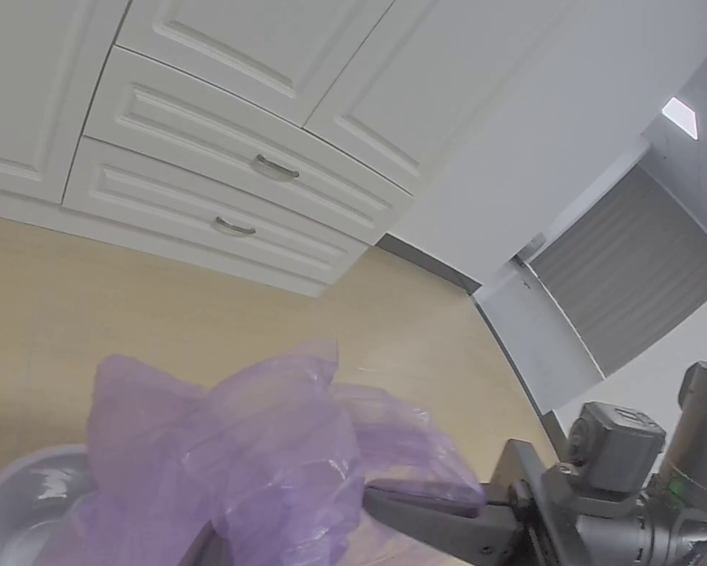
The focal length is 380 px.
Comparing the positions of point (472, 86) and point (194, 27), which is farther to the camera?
point (472, 86)

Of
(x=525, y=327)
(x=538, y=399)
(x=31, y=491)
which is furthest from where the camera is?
(x=525, y=327)

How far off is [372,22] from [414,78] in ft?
0.523

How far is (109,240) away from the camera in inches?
30.24

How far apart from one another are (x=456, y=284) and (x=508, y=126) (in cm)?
111.3

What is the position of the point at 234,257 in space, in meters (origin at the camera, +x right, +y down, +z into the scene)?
(-0.311, -0.072, 0.962)

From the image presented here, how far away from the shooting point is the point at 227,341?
2.733ft

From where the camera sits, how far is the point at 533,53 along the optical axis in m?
0.825

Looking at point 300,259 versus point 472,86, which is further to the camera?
point 300,259

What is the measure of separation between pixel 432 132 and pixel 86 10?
75.4 centimetres

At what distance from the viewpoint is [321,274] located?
1129 millimetres

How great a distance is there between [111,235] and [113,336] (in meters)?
0.281

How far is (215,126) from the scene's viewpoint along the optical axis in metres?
0.678

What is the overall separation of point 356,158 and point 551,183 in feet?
5.330

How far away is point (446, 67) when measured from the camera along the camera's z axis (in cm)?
78.5

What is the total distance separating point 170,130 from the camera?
64.0 centimetres

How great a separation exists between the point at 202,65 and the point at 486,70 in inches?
24.28

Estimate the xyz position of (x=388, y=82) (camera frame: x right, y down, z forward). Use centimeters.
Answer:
(8.9, -41.5, 76.5)

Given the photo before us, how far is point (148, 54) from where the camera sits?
52.9 centimetres

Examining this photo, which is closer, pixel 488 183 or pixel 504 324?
pixel 488 183

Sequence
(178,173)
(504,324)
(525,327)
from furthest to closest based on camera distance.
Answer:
(525,327) → (504,324) → (178,173)

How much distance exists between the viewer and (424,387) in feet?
4.417

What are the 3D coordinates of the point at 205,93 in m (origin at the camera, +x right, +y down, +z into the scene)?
(-0.250, -0.356, 0.622)
